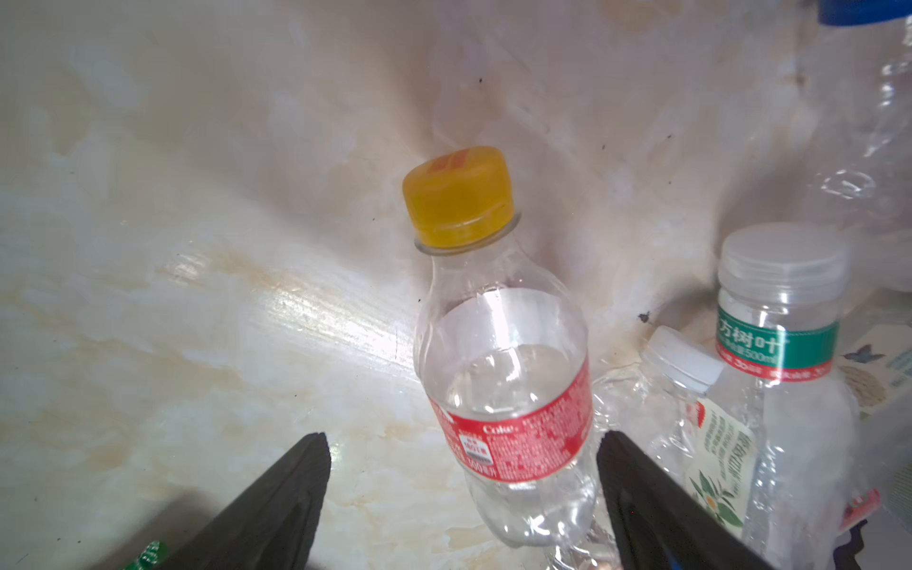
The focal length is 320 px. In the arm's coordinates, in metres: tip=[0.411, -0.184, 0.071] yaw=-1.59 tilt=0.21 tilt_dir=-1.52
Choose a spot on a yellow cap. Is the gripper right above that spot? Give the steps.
Yellow cap: at (467, 220)
Where the gripper would land: (453, 433)
Error right in the picture ≈ 0.007 m
Error up in the picture ≈ 0.061 m
Picture right, in the arm's axes = (cos(yaw), sin(yaw)) = (cos(-1.59), sin(-1.59)) = (-0.019, -1.000)
Picture up, in the arm's axes = (-sin(yaw), cos(yaw)) = (1.000, -0.019)
Move = error right * picture right + error up * picture up = 0.007 * (-0.019, -1.000) + 0.061 * (1.000, -0.019) = (0.061, -0.008) m
Target = tip + move = (0.411, -0.184) + (0.061, -0.008) = (0.472, -0.192) m
Distance to move = sqrt(0.061^2 + (-0.008)^2) = 0.062 m
Lined up (within 0.02 m)? 0.062 >= 0.02, so no
